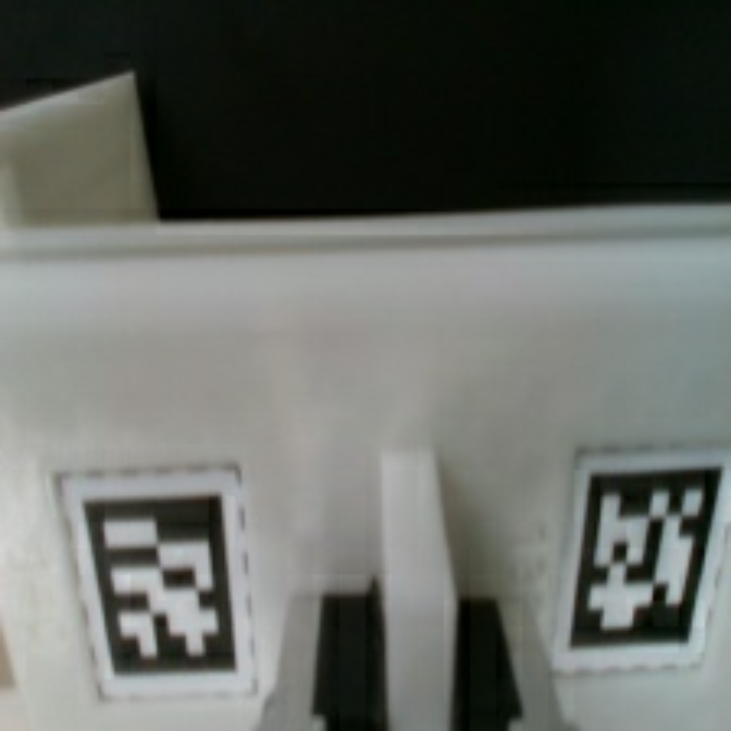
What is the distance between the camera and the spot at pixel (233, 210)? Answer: 0.130 metres
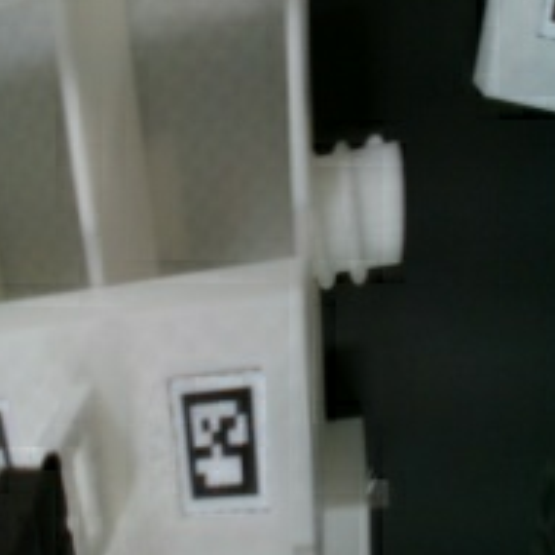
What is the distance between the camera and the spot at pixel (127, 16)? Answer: 0.154 metres
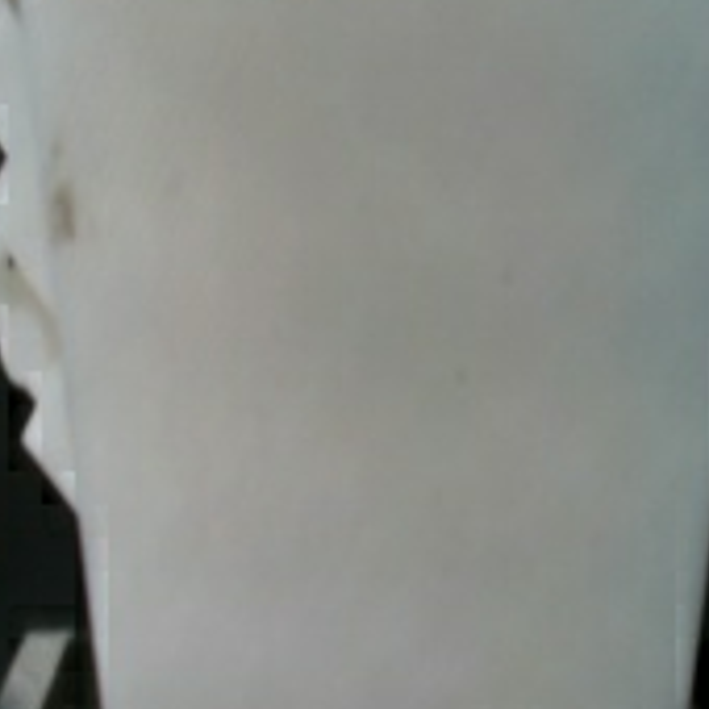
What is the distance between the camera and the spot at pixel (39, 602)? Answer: 0.261 metres
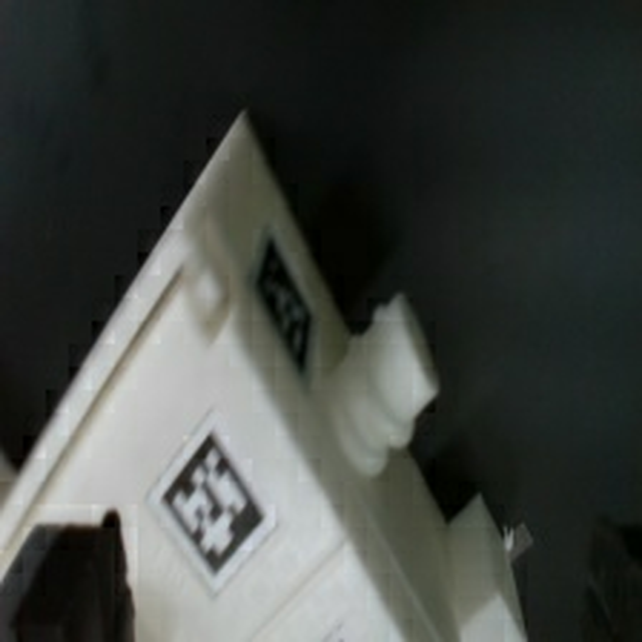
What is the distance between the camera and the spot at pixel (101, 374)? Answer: 0.111 metres
